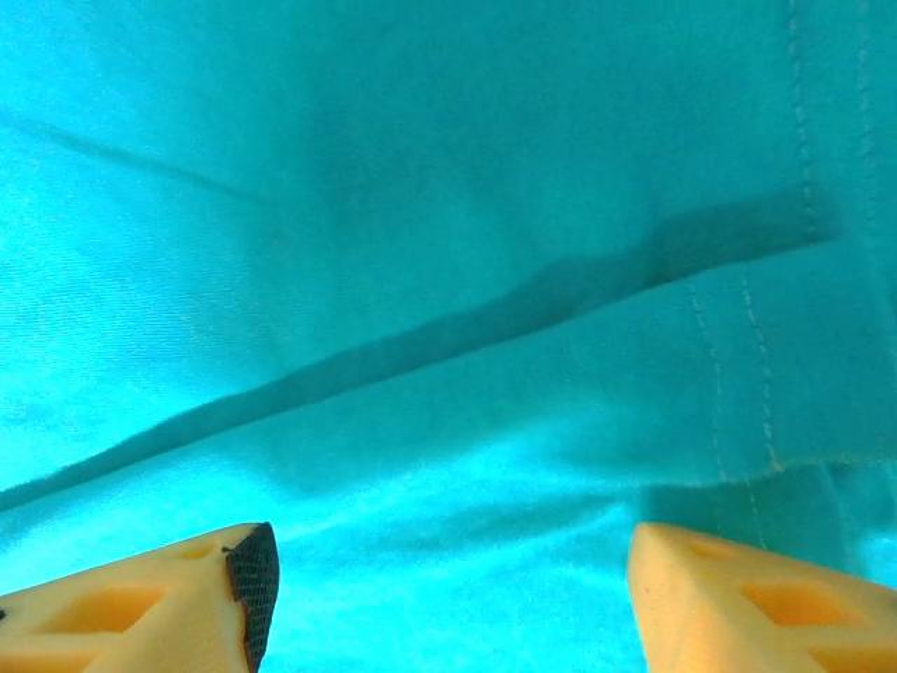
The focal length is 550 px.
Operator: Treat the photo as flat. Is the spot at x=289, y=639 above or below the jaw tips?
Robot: below
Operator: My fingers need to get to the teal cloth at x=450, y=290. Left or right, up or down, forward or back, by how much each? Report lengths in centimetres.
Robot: 0.0 cm to the left, 4.0 cm up, 1.8 cm forward
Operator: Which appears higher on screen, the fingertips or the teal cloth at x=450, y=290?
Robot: the teal cloth at x=450, y=290
